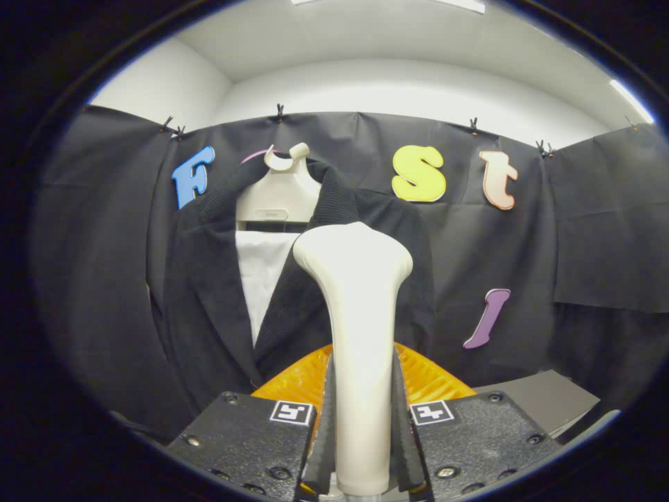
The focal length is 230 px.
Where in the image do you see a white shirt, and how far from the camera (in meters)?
[261,275], 0.256 meters

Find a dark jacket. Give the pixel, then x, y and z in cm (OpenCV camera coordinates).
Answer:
[208, 300], at (-15.2, 6.3, 23.5)

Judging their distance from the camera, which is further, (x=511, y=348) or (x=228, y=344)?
(x=511, y=348)

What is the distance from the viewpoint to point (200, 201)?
269 millimetres

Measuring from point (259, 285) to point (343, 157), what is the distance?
24.32 inches

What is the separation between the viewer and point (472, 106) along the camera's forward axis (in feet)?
2.154

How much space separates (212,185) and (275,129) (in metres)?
0.340

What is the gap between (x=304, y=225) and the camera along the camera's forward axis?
27.3 cm

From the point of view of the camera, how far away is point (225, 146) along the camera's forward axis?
2.490 feet

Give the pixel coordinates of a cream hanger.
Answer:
(277, 192)

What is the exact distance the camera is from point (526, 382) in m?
0.365

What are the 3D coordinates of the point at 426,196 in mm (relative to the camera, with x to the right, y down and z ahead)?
(285, -201, 665)

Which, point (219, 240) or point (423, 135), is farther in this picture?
point (423, 135)

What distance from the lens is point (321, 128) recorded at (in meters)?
0.726

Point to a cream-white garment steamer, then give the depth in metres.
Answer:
(359, 328), 0.117 metres

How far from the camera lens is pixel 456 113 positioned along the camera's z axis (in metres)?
0.667

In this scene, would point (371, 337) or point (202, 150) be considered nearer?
point (371, 337)

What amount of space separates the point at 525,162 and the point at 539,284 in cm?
58.6

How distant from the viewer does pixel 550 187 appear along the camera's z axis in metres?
0.584

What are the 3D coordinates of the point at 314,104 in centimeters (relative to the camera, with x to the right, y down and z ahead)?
(-10.7, -67.8, 74.3)

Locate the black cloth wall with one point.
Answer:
[612,230]

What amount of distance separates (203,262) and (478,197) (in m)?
0.781
